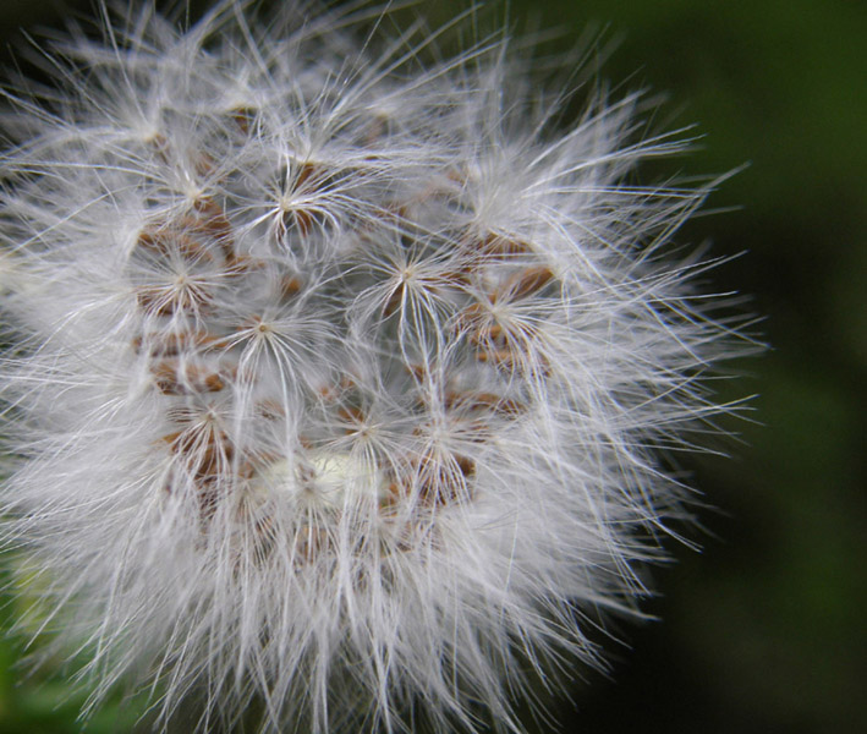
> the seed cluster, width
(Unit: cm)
1.4 centimetres.
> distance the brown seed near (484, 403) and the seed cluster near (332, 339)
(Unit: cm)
0.6 centimetres.
